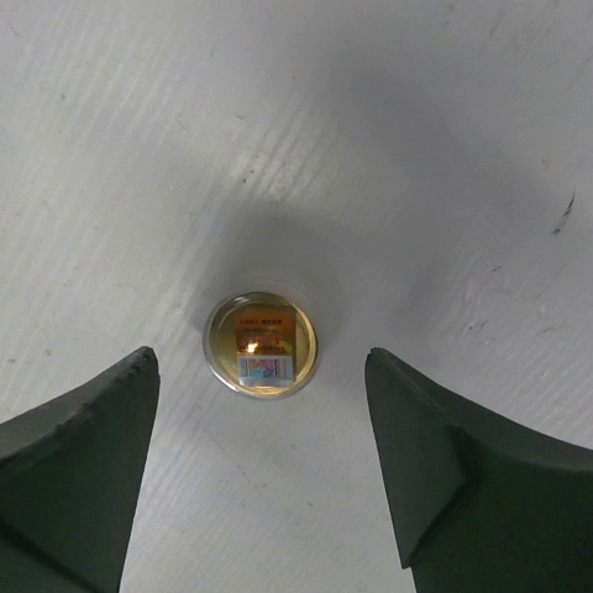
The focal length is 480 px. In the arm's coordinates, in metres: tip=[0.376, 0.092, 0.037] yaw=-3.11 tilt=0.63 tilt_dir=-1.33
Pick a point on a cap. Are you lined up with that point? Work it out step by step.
Cap: at (261, 342)
Spot straight below the gripper: (269, 341)
Offset right in the image ≈ -0.002 m
Offset up in the image ≈ -0.001 m
Image right, in the arm's axes = (cos(yaw), sin(yaw)) = (cos(-3.11), sin(-3.11)) = (-1.000, -0.032)
Image up, in the arm's axes = (-sin(yaw), cos(yaw)) = (0.032, -1.000)
Move = offset right × image right + offset up × image up = -0.002 × (-1.000, -0.032) + (-0.001) × (0.032, -1.000) = (0.002, 0.001) m
New position = tip + move = (0.376, 0.092) + (0.002, 0.001) = (0.378, 0.093) m
Distance to move = √(0.002² + 0.001²) = 0.002 m
Lined up (within 0.02 m)? 0.002 < 0.02, so yes
